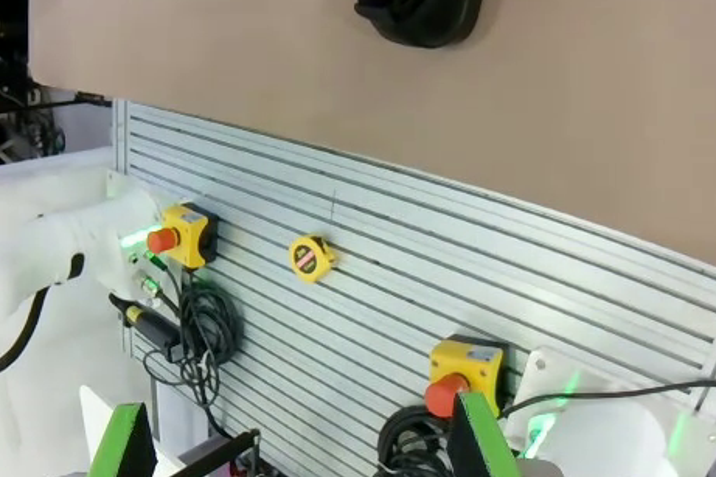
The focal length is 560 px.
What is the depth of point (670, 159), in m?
0.325
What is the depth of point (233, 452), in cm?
71.7
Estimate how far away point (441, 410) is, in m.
0.558
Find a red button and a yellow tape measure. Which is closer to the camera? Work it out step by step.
Red button: pixel (162, 241), depth: about 83.0 cm
Yellow tape measure: pixel (311, 257), depth: about 73.6 cm
Compare the depths: 73.6 < 83.0
Closer to the camera: yellow tape measure
